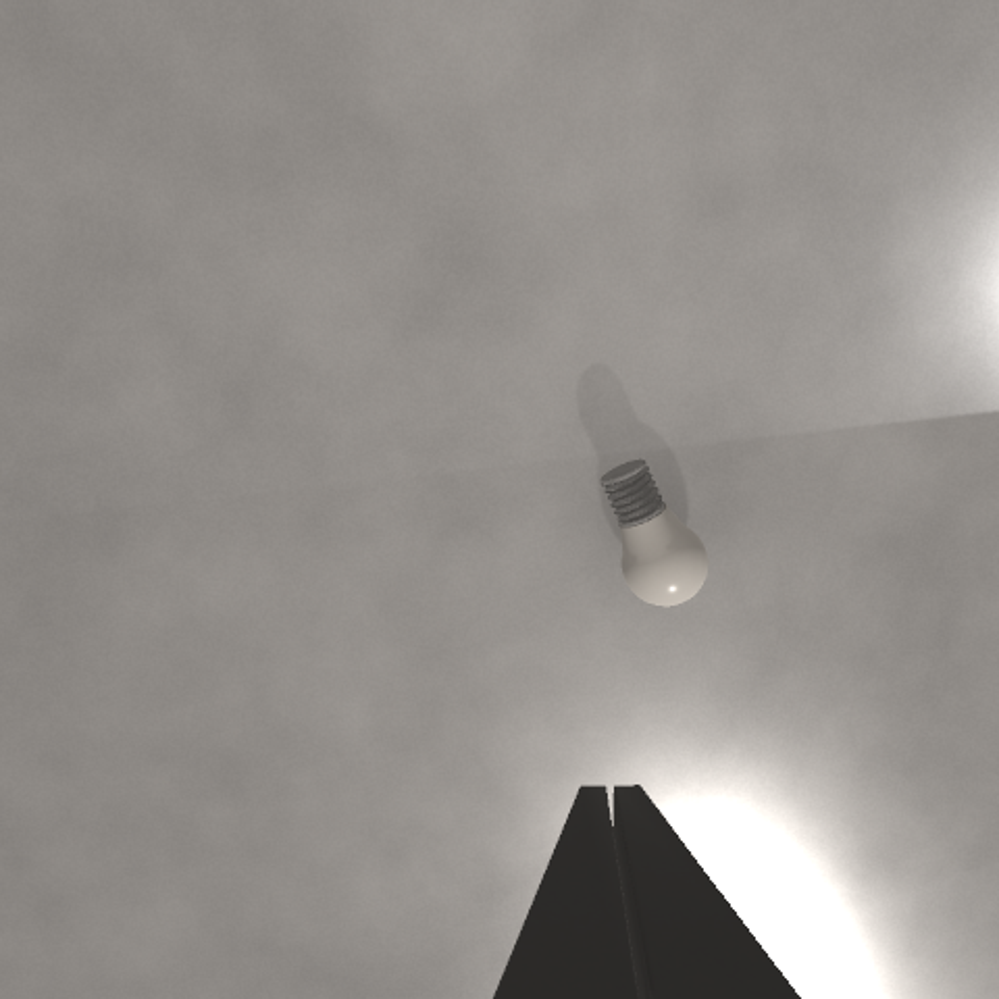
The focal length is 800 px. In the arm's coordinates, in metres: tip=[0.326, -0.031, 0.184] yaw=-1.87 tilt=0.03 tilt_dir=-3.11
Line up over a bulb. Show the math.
Bulb: pixel (654, 540)
Going straight down, the gripper lands at: (577, 607)
Error right in the image ≈ 0.016 m
Error up in the image ≈ 0.022 m
Image right, in the arm's axes = (cos(yaw), sin(yaw)) = (cos(-1.87), sin(-1.87)) = (-0.295, -0.956)
Image up, in the arm's axes = (-sin(yaw), cos(yaw)) = (0.956, -0.295)
Move = error right * image right + error up * image up = 0.016 * (-0.295, -0.956) + 0.022 * (0.956, -0.295) = (0.016, -0.022) m
Goal = tip + move = (0.326, -0.031) + (0.016, -0.022) = (0.342, -0.053) m
Length of the move = sqrt(0.016^2 + (-0.022)^2) = 0.027 m
Already lined up (within 0.02 m)? 0.027 >= 0.02, so no
